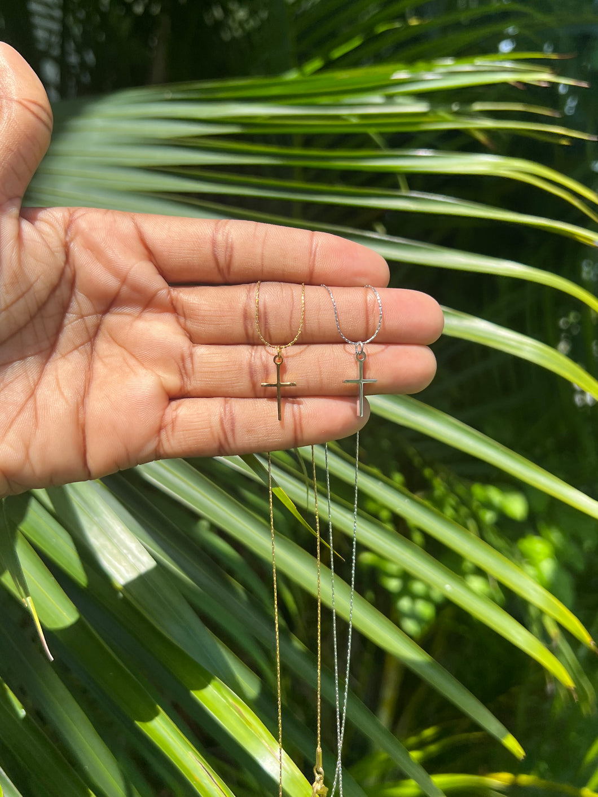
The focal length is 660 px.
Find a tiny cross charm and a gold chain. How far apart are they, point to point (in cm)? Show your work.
Tiny cross charm: pixel (278, 382), depth ≈ 19.6 cm
Gold chain: pixel (258, 320), depth ≈ 20.4 cm
Difference in the image plane ≈ 2.0 cm
Depth difference = 20.4 - 19.6 = 0.8 cm
Straight-line distance = √(difference in the image plane² + depth difference²) = √(2.0² + 0.8²) = 2.2 cm
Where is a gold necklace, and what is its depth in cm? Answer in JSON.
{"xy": [279, 346], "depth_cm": 20.5}
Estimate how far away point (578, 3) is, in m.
0.287
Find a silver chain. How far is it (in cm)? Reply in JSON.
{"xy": [353, 558], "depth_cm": 20.3}
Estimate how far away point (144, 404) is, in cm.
19.5
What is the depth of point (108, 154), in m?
0.223
